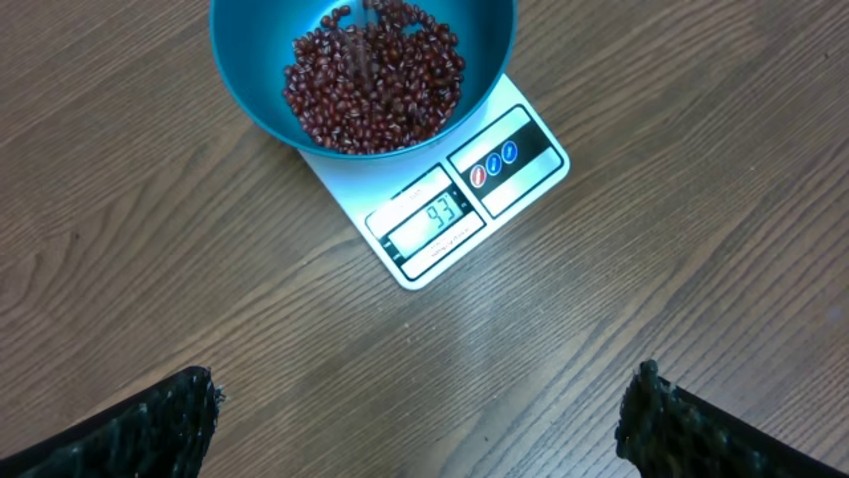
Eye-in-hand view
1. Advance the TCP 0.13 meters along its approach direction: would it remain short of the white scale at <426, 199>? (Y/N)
Y
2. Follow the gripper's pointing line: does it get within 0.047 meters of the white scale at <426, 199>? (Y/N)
Y
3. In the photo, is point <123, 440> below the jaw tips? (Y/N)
Y
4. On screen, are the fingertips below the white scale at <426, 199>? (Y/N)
Y
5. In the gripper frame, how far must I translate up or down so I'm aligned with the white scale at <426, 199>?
0.036 meters down
